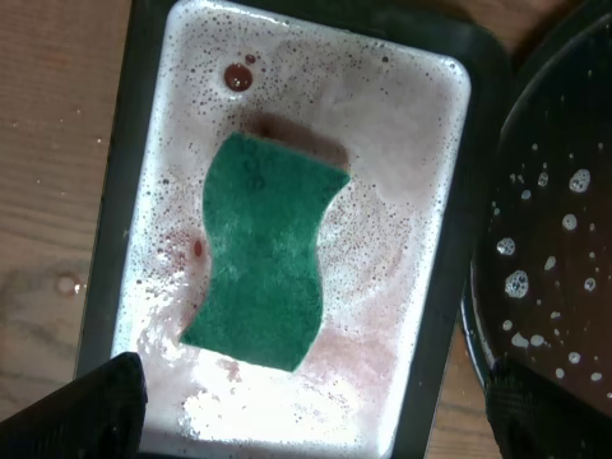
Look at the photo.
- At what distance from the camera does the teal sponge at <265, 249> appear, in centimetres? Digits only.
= 21.5
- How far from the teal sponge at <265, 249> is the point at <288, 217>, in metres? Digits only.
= 0.020
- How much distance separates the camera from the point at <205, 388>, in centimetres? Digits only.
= 24.4
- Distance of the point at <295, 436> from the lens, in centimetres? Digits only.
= 25.3
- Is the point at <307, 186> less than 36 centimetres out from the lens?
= Yes.
